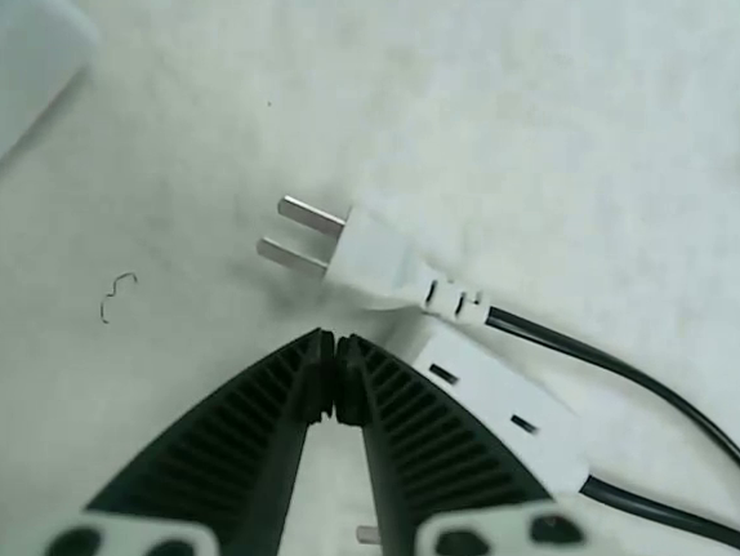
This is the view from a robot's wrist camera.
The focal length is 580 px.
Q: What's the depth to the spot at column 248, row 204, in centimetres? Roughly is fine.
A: 14 centimetres.
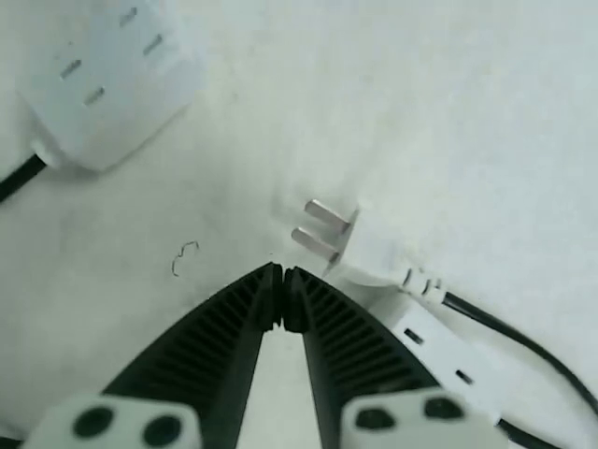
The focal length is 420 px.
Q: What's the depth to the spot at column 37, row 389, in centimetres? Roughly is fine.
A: 14 centimetres.
